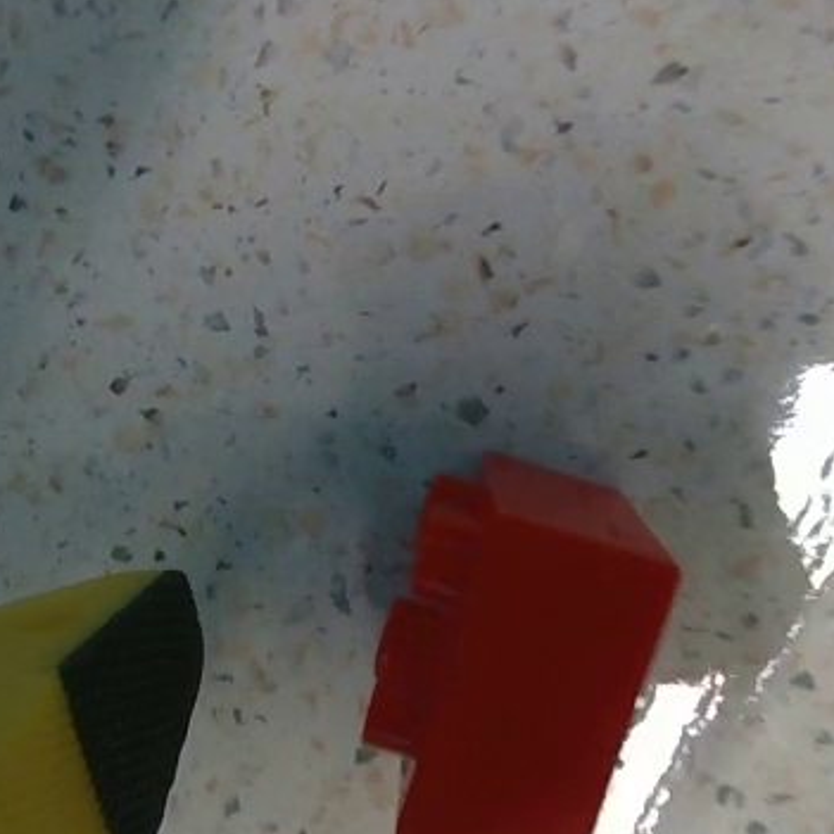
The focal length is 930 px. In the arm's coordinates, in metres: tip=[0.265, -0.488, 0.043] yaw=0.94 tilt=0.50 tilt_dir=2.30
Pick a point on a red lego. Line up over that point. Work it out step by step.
Red lego: at (516, 652)
Spot straight below the gripper: (532, 623)
Offset right in the image ≈ -0.002 m
Offset up in the image ≈ 0.000 m
Image right, in the arm's axes = (cos(yaw), sin(yaw)) = (cos(0.94), sin(0.94)) = (0.590, 0.808)
Image up, in the arm's axes = (-sin(yaw), cos(yaw)) = (-0.808, 0.590)
Move = offset right * image right + offset up * image up = -0.002 * (0.590, 0.808) + 0.000 * (-0.808, 0.590) = (-0.001, -0.002) m
Goal = tip + move = (0.265, -0.488) + (-0.001, -0.002) = (0.264, -0.490) m
Distance to move = sqrt((-0.001)^2 + (-0.002)^2) = 0.002 m
Lined up before moving (within 0.02 m)? 0.002 < 0.02, so yes
